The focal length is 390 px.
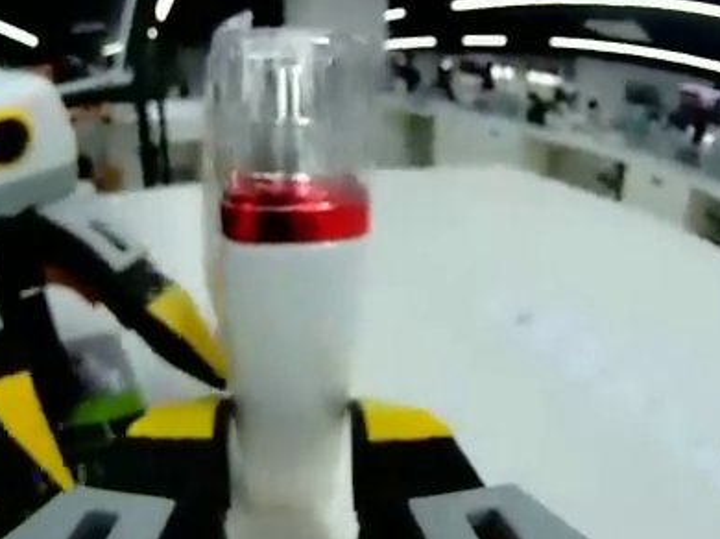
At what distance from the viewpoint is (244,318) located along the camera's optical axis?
89 millimetres

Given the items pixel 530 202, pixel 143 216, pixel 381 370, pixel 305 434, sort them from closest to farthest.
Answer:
pixel 305 434 → pixel 381 370 → pixel 143 216 → pixel 530 202

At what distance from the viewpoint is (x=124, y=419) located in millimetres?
162

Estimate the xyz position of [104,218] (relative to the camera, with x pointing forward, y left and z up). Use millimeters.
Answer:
(166, 128, 24)

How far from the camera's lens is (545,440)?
0.181 m

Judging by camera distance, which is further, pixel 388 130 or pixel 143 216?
pixel 388 130

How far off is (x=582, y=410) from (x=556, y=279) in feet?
0.607

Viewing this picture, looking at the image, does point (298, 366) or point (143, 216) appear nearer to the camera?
point (298, 366)

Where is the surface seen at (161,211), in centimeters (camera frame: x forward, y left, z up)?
(45.8, 25.6, 7.3)

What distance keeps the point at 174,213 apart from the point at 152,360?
0.293 meters

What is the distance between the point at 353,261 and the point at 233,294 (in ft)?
0.096

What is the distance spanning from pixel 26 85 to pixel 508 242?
462 millimetres

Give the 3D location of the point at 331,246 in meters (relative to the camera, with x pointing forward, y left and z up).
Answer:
(0.086, 0.006, 0.005)

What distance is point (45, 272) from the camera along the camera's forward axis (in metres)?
0.167

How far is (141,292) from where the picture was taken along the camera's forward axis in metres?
0.150

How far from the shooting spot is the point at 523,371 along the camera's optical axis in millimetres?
233

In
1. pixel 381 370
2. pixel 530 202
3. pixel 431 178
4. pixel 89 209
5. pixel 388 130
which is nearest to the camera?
pixel 89 209

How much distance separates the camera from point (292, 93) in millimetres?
77

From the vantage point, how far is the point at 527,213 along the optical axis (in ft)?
1.833

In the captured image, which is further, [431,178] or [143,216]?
[431,178]

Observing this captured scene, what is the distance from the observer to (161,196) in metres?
0.516

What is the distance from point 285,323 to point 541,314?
26.8 cm

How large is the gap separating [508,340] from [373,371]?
0.105 m
